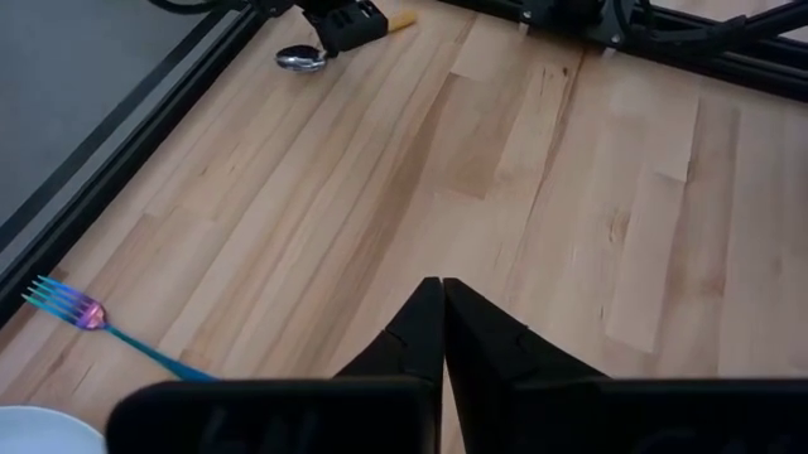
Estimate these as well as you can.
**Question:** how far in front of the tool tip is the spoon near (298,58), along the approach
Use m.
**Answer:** 0.413 m

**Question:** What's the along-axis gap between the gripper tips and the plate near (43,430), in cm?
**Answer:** 13.2 cm

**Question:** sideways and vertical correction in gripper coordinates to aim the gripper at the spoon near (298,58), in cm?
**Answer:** left by 13.7 cm / up by 8.3 cm

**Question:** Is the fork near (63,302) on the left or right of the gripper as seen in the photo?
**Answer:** left

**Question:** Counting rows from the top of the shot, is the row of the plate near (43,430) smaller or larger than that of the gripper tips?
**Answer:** larger

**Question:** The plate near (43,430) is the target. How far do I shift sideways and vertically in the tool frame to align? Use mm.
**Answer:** left by 277 mm / down by 183 mm

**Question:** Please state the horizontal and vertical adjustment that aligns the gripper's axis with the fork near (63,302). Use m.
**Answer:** left by 0.309 m / down by 0.122 m

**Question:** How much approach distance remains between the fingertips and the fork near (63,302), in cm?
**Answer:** 21.1 cm

